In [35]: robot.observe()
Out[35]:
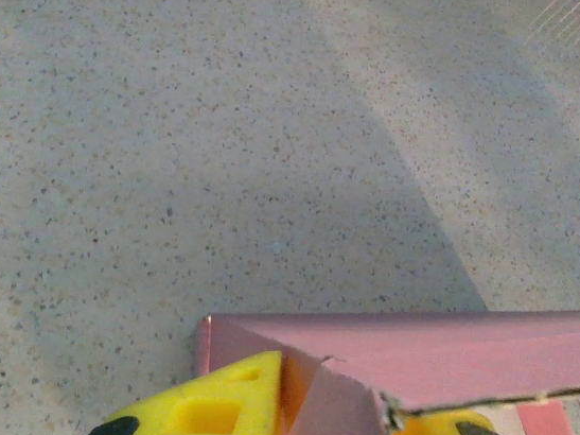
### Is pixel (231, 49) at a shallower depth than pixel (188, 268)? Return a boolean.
false

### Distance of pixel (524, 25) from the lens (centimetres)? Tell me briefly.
47.9 cm.

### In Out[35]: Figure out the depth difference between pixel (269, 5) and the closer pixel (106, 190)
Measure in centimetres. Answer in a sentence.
Depth difference is 11.7 cm.

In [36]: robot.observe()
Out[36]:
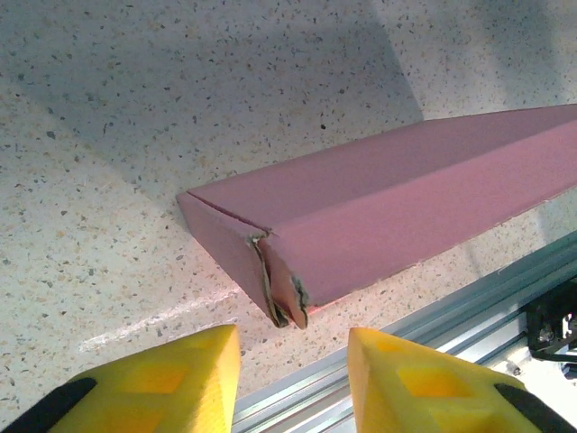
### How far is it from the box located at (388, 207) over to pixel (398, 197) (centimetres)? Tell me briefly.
Roughly 0.7 cm.

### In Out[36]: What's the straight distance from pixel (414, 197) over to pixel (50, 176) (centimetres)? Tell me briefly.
17.5 cm

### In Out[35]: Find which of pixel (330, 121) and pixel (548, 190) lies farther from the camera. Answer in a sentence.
Pixel (548, 190) sits farther back.

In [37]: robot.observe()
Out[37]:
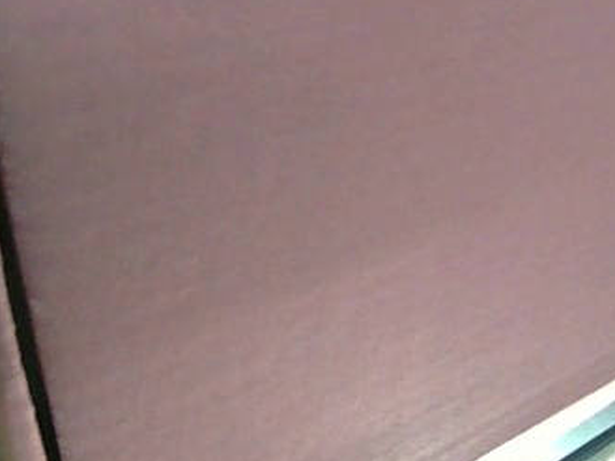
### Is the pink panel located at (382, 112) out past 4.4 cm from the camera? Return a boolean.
true

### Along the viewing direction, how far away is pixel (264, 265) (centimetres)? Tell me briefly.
9.5 cm from the camera.

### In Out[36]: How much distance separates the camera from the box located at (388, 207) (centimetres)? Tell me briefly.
Looks like 10.6 cm.

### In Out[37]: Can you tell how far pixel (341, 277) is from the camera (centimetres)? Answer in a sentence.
I'd say 10.5 cm.

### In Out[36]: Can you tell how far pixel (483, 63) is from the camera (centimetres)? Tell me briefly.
Approximately 29.8 cm.

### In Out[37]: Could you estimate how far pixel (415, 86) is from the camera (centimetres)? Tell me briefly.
Looks like 9.7 cm.

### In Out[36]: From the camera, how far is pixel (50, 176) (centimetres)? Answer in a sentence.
That's 17.8 cm.

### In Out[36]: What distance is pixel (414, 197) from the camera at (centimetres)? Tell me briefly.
Depth: 11.1 cm.

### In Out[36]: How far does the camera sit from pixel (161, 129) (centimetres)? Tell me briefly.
19.7 cm.

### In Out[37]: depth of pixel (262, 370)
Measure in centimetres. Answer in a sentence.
It's 10.4 cm away.

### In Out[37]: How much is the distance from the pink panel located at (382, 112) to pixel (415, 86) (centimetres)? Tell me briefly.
Somewhere around 0.6 cm.

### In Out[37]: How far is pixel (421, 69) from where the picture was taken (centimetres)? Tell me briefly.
9.7 cm, roughly.

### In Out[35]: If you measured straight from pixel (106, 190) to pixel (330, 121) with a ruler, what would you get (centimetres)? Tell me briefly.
~16.2 cm

